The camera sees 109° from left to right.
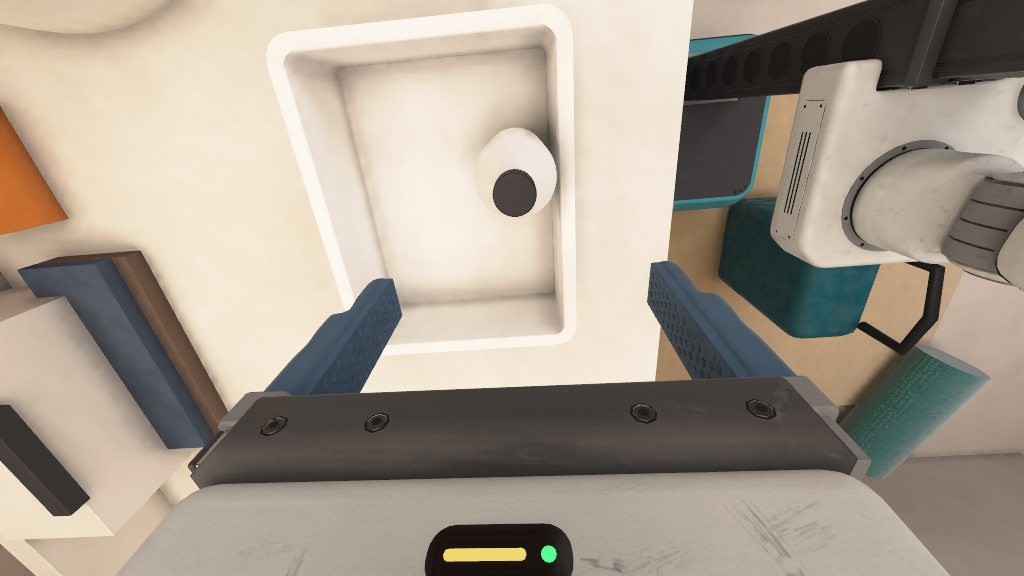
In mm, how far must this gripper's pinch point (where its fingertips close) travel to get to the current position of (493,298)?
481

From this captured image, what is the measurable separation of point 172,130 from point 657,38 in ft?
2.312

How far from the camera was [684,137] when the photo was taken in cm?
114.0

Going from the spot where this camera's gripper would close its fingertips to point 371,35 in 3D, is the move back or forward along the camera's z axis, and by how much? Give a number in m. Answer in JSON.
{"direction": "forward", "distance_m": 0.211}

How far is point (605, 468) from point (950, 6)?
68.8 cm

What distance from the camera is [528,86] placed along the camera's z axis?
0.509 meters

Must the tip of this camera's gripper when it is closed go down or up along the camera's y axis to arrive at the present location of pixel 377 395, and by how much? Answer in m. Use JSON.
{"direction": "down", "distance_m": 0.022}

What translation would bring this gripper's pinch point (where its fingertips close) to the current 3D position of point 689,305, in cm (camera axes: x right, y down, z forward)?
(5.5, 0.5, -4.1)

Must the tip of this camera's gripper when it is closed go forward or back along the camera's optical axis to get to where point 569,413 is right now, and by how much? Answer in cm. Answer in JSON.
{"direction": "back", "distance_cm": 9.5}

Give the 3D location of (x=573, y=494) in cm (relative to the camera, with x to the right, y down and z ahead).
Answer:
(0.9, 3.1, 5.5)

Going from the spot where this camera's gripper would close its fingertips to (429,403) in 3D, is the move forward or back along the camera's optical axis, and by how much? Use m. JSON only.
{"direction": "back", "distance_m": 0.089}

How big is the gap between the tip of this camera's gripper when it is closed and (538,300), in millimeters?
461

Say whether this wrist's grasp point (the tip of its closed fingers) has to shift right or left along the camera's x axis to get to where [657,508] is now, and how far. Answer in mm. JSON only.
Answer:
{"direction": "right", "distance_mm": 17}

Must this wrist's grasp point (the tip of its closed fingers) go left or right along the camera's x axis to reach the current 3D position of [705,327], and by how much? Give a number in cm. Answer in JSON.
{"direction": "right", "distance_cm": 5.5}

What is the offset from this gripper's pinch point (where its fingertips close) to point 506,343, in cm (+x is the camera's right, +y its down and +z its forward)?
(-1.2, 7.9, 36.9)

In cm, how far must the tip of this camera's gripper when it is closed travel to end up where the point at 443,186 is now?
44.7

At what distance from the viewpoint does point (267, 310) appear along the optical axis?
676 millimetres

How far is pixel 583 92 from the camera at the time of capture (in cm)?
51.8

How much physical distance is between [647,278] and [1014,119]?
521 mm

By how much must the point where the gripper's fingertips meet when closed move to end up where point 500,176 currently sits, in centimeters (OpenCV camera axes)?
(-1.4, -9.8, 15.6)
